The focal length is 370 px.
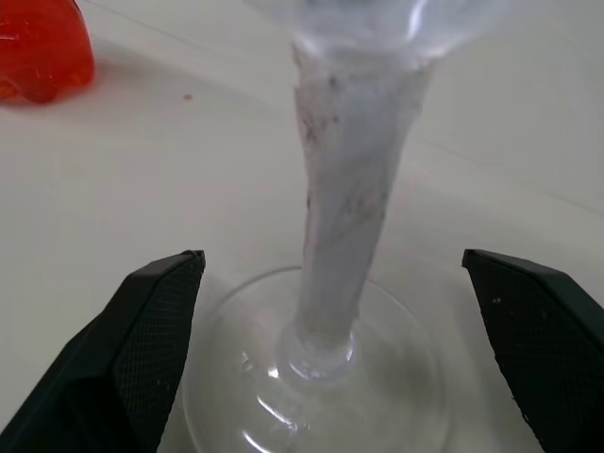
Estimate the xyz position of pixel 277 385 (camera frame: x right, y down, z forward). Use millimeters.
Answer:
(-6, 43, 100)

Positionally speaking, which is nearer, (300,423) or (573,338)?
(573,338)

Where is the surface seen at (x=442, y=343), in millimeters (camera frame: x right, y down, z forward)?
(41, 34, 108)

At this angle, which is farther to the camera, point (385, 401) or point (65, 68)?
point (65, 68)

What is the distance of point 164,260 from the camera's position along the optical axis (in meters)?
0.088

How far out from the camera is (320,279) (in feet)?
0.215

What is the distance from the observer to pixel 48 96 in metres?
0.185

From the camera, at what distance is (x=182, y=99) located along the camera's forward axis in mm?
197

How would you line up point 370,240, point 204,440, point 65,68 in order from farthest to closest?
point 65,68
point 204,440
point 370,240

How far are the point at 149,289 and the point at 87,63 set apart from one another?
0.584ft

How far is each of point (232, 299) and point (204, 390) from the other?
0.028m

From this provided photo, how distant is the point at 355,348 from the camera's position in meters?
0.106

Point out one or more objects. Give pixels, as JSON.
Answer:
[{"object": "thin stem", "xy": [343, 190]}]

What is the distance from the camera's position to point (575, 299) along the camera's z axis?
6.7 cm

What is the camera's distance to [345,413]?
0.096 metres

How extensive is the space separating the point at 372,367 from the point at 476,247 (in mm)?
49

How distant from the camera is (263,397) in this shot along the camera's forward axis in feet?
0.320
